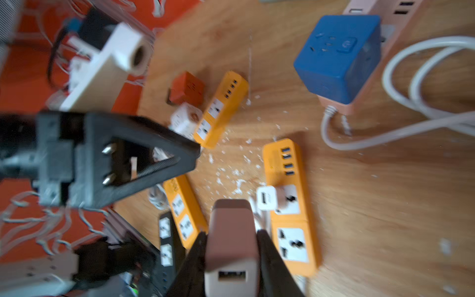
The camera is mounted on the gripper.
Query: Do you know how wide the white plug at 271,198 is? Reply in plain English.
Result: It's about 3.8 centimetres across.
